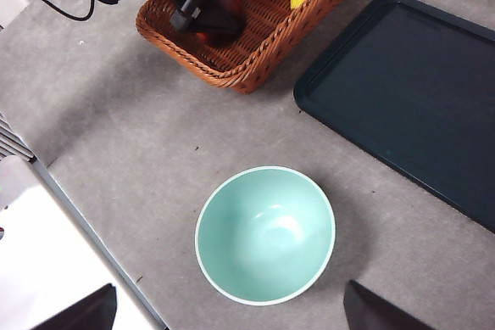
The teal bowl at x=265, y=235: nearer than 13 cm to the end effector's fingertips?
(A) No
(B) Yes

A

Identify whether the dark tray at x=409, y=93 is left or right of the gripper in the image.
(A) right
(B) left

A

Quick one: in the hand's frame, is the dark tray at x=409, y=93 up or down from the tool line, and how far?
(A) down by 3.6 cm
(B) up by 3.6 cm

B

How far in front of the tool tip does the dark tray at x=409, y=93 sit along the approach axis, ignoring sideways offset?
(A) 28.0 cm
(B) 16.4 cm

A

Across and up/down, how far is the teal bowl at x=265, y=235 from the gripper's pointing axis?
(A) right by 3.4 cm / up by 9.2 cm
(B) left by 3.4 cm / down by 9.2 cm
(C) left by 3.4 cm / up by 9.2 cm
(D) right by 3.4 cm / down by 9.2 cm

D

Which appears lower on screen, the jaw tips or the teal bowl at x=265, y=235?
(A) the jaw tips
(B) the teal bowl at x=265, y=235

A

